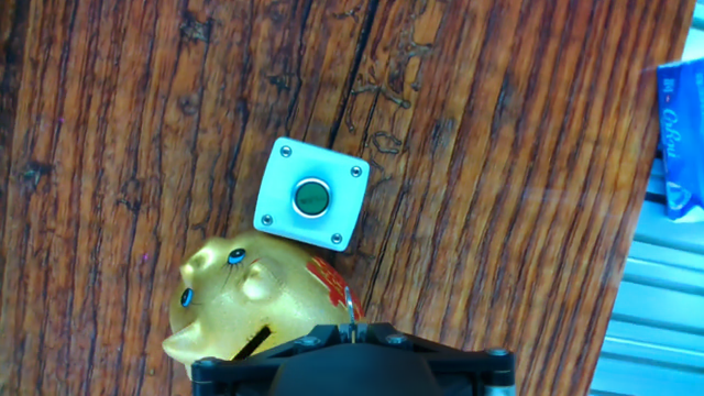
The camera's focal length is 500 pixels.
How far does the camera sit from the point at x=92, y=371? 44.0 cm
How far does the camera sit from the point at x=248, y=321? 32.7 cm
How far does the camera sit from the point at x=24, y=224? 41.6 cm
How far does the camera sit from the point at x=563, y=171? 46.1 cm
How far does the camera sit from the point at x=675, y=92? 43.3 cm
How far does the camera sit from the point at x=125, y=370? 44.3 cm
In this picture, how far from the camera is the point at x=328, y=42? 42.2 cm
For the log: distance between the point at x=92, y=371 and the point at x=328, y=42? 35.4 cm
